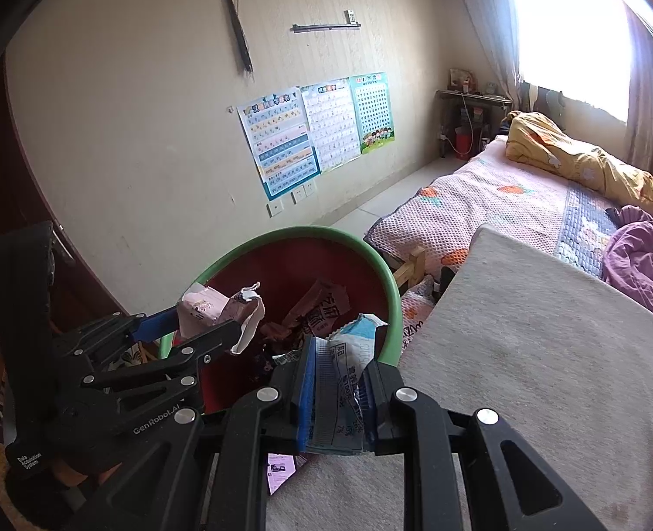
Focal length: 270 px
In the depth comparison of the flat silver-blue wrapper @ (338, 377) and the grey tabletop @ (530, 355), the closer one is the flat silver-blue wrapper.
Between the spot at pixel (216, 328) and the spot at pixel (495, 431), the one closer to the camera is the spot at pixel (495, 431).
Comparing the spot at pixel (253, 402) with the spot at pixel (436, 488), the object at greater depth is the spot at pixel (253, 402).
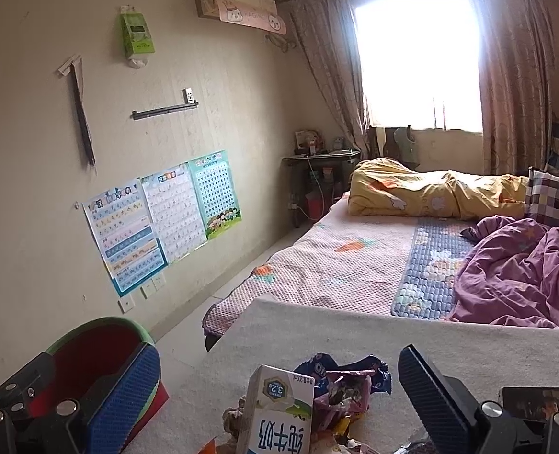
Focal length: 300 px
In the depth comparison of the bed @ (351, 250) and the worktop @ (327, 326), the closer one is the worktop.
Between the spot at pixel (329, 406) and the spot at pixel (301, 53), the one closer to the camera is the spot at pixel (329, 406).
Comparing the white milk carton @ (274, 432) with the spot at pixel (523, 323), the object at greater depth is the spot at pixel (523, 323).
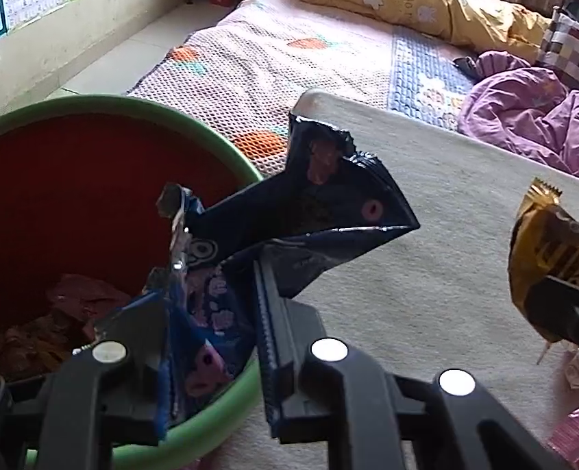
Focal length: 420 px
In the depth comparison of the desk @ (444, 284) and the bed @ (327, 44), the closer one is the desk.
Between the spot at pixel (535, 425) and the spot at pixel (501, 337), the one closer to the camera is the spot at pixel (535, 425).
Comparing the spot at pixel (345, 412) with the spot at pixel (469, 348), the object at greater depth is the spot at pixel (469, 348).
